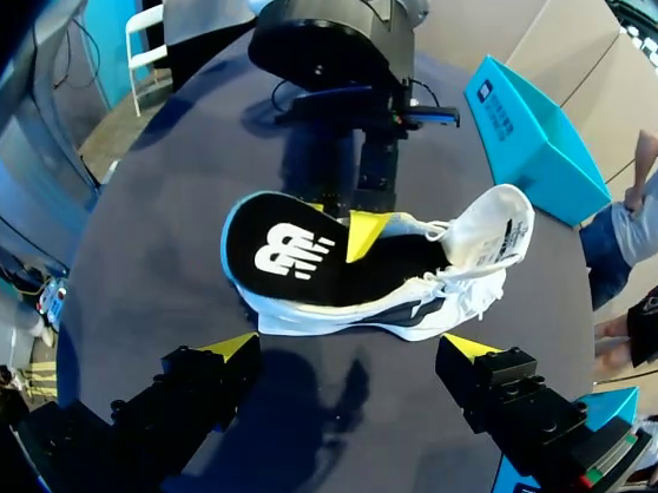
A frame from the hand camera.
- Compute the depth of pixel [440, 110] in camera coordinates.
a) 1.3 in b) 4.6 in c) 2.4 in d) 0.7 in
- b)
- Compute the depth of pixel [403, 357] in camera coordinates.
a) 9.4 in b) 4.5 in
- a)
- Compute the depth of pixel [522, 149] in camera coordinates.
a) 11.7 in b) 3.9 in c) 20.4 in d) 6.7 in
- a)
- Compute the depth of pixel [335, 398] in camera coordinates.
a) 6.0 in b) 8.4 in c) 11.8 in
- b)
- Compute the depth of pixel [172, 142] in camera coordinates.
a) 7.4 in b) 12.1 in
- b)
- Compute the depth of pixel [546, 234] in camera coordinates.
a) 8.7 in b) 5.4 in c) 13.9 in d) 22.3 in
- c)
